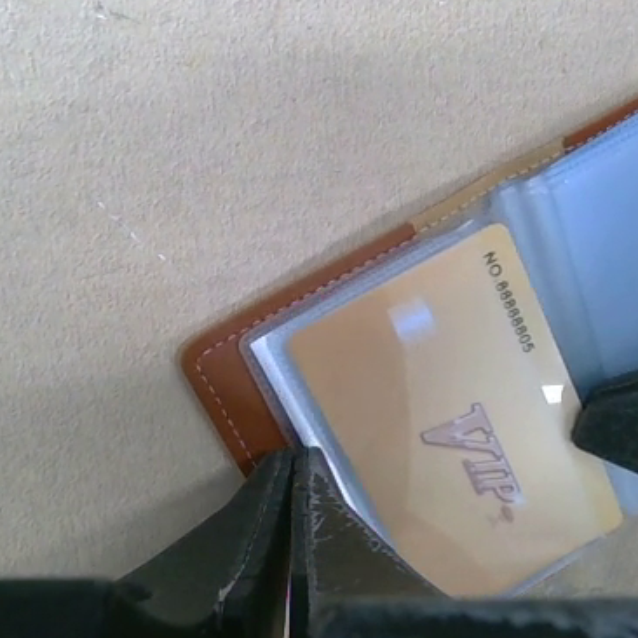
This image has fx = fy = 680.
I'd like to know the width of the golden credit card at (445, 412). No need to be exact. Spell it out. Fifty-six millimetres.
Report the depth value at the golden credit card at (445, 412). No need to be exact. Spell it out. One hundred fifty-five millimetres.
